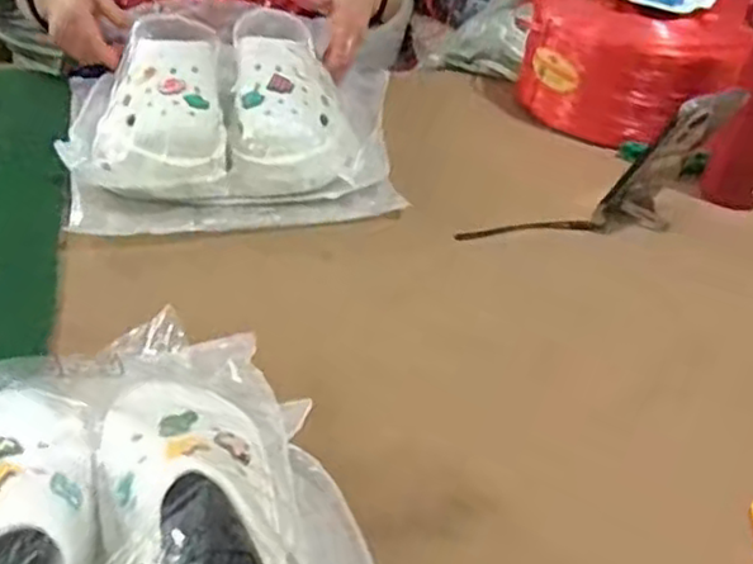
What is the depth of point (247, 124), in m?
0.852
